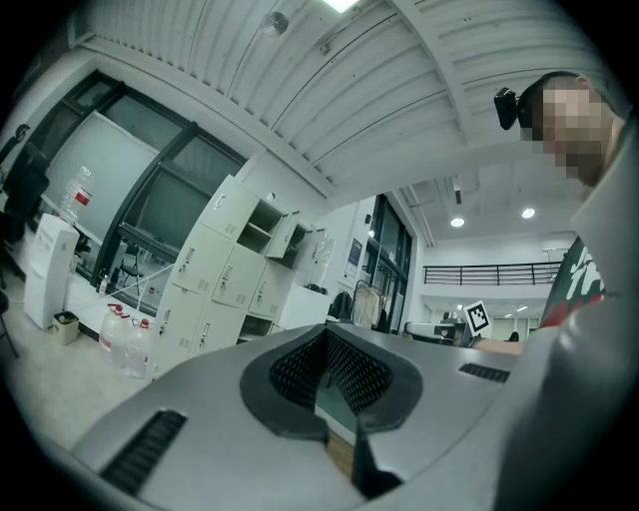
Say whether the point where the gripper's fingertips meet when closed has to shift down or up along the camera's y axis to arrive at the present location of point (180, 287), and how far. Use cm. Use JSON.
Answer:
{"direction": "down", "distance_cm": 18.2}

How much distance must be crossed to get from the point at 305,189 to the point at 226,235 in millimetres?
1409

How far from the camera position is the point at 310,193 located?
2129mm

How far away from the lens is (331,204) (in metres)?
2.30

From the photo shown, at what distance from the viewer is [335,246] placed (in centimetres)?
241.6

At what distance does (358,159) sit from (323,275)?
5.125 feet

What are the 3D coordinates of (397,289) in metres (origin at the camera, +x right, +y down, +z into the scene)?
(2.660, 1.272, 4.734)

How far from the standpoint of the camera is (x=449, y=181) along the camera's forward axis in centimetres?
352.4

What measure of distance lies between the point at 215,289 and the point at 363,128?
2.03m

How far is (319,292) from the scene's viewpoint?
1.55 meters

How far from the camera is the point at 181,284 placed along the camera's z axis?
2.582 feet

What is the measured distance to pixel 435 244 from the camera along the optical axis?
19.353ft

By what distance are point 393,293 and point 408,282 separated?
4.084 ft

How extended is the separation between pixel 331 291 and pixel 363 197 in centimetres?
148.9

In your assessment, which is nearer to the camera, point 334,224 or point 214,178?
point 214,178

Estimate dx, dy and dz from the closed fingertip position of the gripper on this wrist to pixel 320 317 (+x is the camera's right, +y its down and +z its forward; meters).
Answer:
(0.006, 0.623, 1.379)

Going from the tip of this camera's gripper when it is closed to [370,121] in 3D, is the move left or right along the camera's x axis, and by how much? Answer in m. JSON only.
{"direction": "right", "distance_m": 0.513}

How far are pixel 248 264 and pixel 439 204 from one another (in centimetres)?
608.8

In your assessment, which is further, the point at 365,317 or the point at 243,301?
the point at 365,317

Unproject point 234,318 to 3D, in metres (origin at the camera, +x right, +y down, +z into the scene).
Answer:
(-0.646, 0.502, 1.002)

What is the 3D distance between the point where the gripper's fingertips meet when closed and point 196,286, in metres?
1.14

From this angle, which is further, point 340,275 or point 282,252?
point 340,275

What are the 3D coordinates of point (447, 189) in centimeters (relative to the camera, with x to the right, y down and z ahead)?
(412.0, -204.9, 379.2)

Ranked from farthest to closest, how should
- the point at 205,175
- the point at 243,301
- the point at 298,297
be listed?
the point at 205,175
the point at 298,297
the point at 243,301

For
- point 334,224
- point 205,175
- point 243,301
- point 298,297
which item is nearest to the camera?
point 243,301

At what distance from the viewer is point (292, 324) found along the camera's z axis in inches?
50.41

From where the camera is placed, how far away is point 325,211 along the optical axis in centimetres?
231.8
